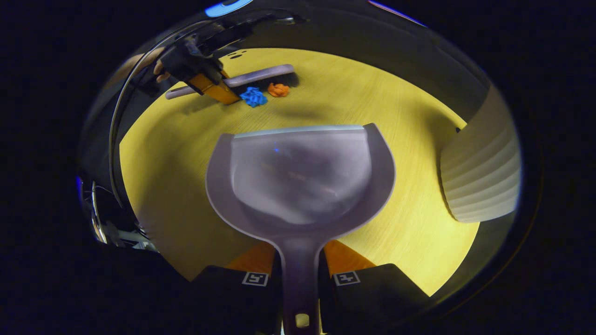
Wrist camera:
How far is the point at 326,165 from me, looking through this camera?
From the viewpoint of this photo, the point at 326,165 is 16.7 centimetres away.
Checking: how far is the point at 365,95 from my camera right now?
The camera sees the point at 365,95 at a depth of 24.5 centimetres.
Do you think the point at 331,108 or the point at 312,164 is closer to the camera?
Comparing how far the point at 331,108 and the point at 312,164 are from the camera, the nearer is the point at 312,164.
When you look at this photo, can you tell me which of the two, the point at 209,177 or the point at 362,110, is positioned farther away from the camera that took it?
Between the point at 209,177 and the point at 362,110, the object deeper in the scene is the point at 362,110.
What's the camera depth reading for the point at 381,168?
The point at 381,168 sits 14.2 centimetres from the camera.
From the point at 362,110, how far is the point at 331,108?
A string stretched from the point at 362,110 to the point at 331,108 would measure 5.6 centimetres.
